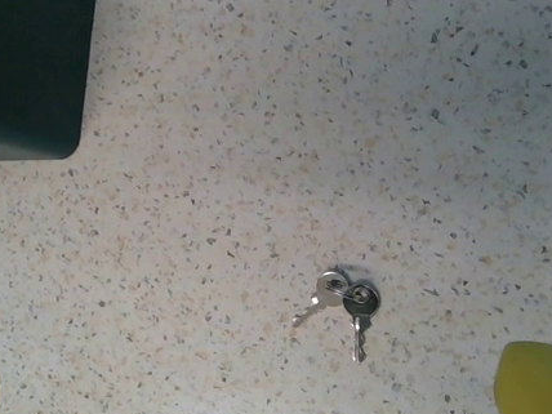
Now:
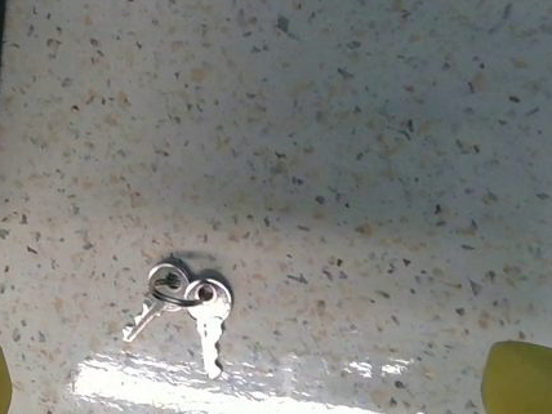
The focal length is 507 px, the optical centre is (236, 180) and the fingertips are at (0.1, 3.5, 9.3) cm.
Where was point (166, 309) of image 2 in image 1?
[327, 306]
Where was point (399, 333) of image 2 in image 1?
[509, 340]
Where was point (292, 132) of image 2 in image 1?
[436, 186]
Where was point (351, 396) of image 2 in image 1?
[467, 388]
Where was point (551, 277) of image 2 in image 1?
out of view
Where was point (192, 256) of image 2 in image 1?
[352, 268]
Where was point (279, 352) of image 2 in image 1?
[412, 347]
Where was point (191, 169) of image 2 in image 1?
[359, 206]
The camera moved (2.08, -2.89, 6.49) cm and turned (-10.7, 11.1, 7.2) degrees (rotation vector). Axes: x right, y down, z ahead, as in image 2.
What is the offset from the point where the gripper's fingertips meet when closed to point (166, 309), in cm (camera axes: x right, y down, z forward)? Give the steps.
Match in image 1: (327, 306)
Lens distortion: small
With the camera's turn undone = (327, 306) rotated by (10.7, -11.1, -7.2) degrees = (235, 202)
Disparity in y = 202 - 309 = -107 px
Pixels from centre = 202 - 180 = 22 px
Depth = (focal length · move down - pixels from centre · move ahead) / disparity = (507 · (-2.89) - 22 · 6.49) / (-107) = (-1465.23 - 142.78) / (-107) = -1608.01 / (-107) = 15.0 cm
Right of the camera = (x - centre x) · depth / focal length = (166 - 236) · 15.0 / 507 = -2.1 cm
Down from the camera = (y - centre y) · depth / focal length = (309 - 180) · 15.0 / 507 = 3.8 cm
Offset = (right, down, depth) - fingertips = (-2.1, 3.8, 15.0) - (0.1, 3.5, 9.3) = (-2.2, 0.3, 5.7) cm
If I closed now, would that point be between the fingertips? no
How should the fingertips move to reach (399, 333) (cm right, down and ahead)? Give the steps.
Match in image 1: (509, 340)
Lens distortion: small
With the camera's turn undone = (509, 340) rotated by (10.7, -11.1, -7.2) degrees = (396, 207)
Disparity in y = 207 - 333 = -126 px
Pixels from centre = 207 - 180 = 27 px
Depth = (focal length · move down - pixels from centre · move ahead) / disparity = (507 · (-2.89) - 27 · 6.49) / (-126) = (-1465.23 - 175.23) / (-126) = -1640.46 / (-126) = 13.0 cm
Right of the camera = (x - centre x) · depth / focal length = (399 - 236) · 13.0 / 507 = 4.2 cm
Down from the camera = (y - centre y) · depth / focal length = (333 - 180) · 13.0 / 507 = 3.9 cm
Offset = (right, down, depth) - fingertips = (4.2, 3.9, 13.0) - (0.1, 3.5, 9.3) = (4.1, 0.4, 3.7) cm
If I closed now, would that point be between the fingertips? no
